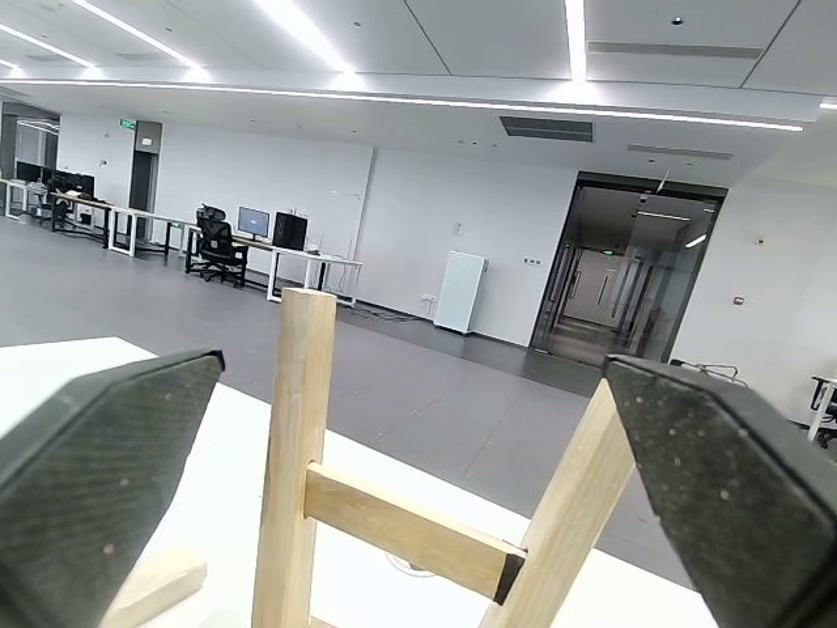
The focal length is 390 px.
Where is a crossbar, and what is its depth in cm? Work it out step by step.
Position in the image: (407, 522)
Opposite edges: (304, 485), (514, 578)
Size in the image = sqrt((514 - 304)^2 + (578 - 485)^2) = 230 px
Actual size ≈ 10.5 cm
Depth = focal length * actual size / size in the image = 390 * 10.5 / 230 = 17.8 cm
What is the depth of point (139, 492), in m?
0.066
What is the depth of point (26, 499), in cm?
4.6
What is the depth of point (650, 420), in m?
0.076
